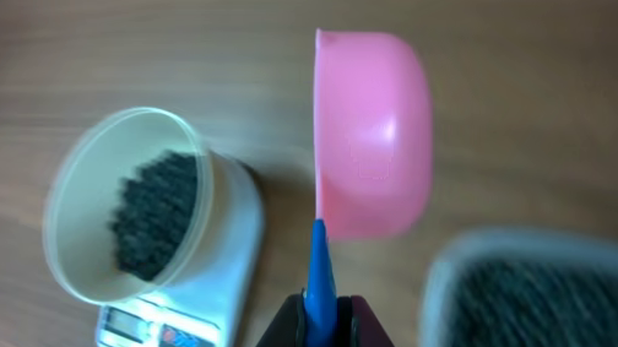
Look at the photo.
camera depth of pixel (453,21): 381 mm
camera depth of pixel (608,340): 233 mm
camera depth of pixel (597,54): 322 mm
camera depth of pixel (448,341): 259 mm
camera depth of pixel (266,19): 475 mm
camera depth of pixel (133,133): 385 mm
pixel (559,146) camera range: 315 mm
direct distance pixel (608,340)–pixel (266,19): 442 mm
